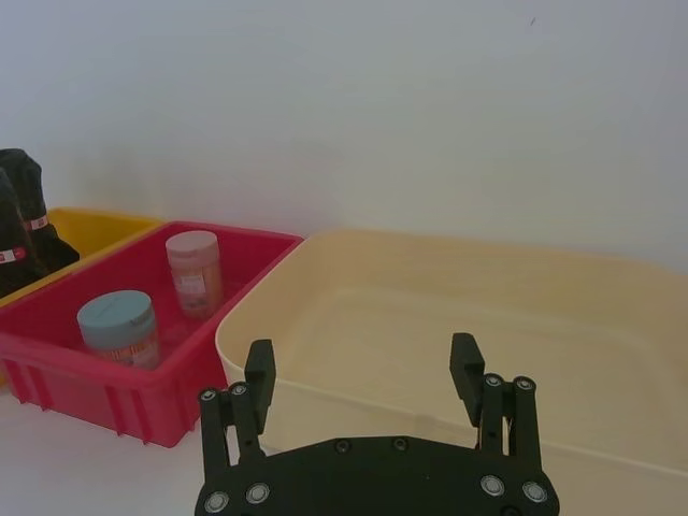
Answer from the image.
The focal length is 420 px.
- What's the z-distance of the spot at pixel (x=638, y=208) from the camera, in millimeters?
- 369 mm
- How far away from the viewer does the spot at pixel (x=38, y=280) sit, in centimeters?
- 38.9 cm
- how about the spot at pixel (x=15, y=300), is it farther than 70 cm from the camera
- no
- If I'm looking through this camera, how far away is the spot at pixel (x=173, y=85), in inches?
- 18.2 in
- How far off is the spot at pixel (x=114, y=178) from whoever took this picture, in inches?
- 21.2 in
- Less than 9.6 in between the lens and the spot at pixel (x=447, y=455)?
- yes
